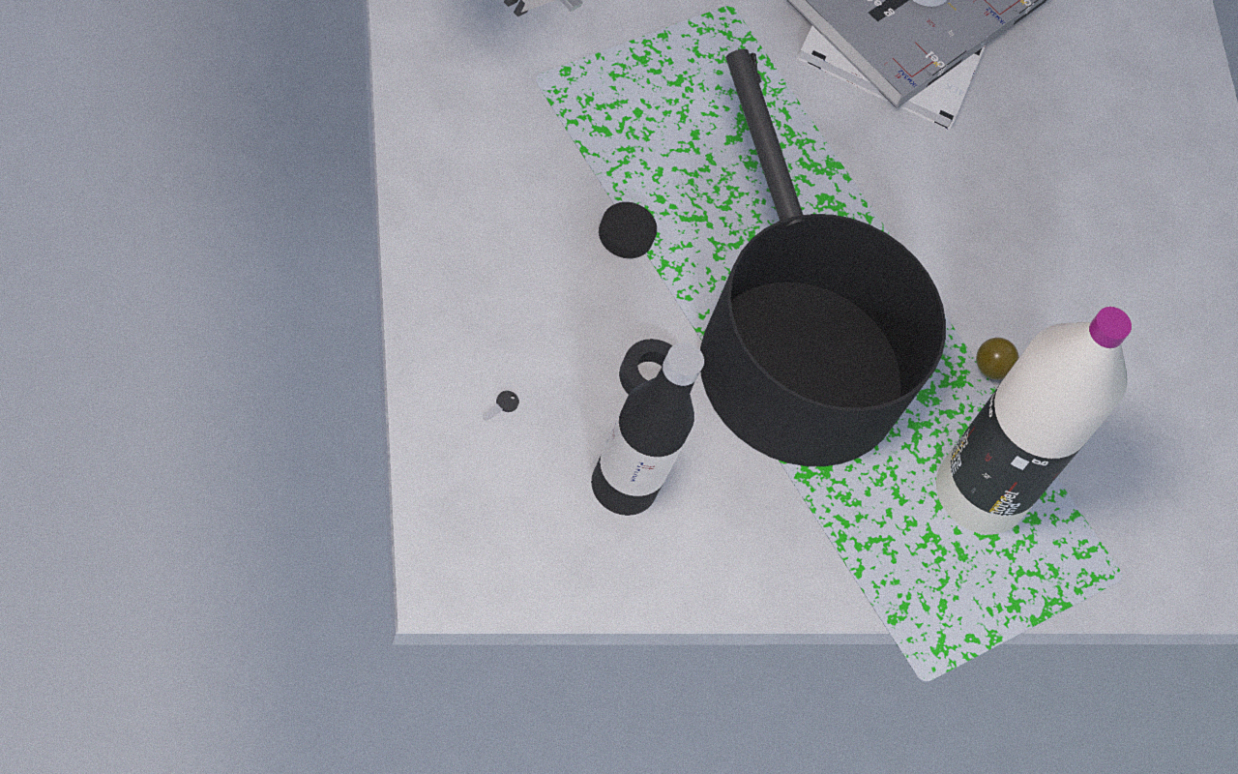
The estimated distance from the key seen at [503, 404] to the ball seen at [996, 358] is 46 cm.
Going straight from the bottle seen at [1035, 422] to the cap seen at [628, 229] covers 44 cm.
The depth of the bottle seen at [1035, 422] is 199 cm.
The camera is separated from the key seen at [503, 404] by 212 cm.
